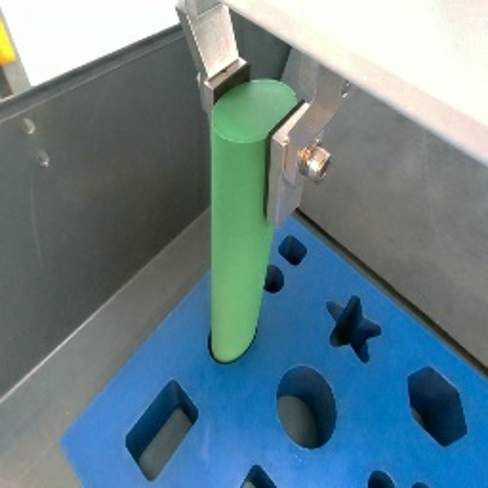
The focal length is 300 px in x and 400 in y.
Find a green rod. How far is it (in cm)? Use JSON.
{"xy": [243, 121], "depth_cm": 11.0}
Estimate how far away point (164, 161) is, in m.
0.291
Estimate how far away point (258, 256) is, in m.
0.146
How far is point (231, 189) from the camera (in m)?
0.118
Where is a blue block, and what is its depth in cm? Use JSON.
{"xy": [328, 338], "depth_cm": 23.3}
